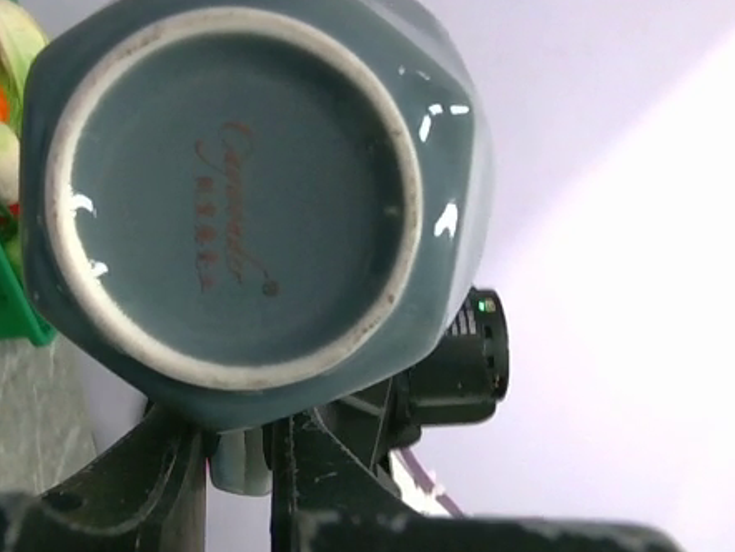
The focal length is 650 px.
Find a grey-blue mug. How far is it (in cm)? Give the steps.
Location: (260, 168)
Edge pixels: (25, 272), (475, 92)
Span in the image = sqrt((475 - 25)**2 + (272 - 92)**2) = 485 px
Real span ~ 6.8 cm
Depth = focal length * real span / span in the image = 650 * 6.8 / 485 = 9.1 cm
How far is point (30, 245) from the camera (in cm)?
9.0
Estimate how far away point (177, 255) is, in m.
0.090
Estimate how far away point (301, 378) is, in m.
0.090
